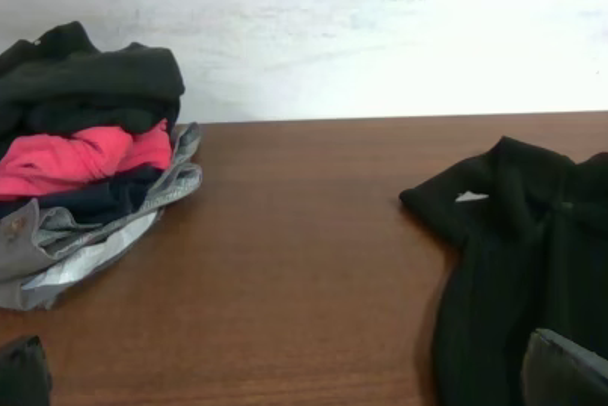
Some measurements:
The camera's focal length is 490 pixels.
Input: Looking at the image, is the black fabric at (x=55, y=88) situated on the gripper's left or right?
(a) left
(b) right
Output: a
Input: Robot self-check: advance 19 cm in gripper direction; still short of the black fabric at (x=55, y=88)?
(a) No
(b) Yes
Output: b
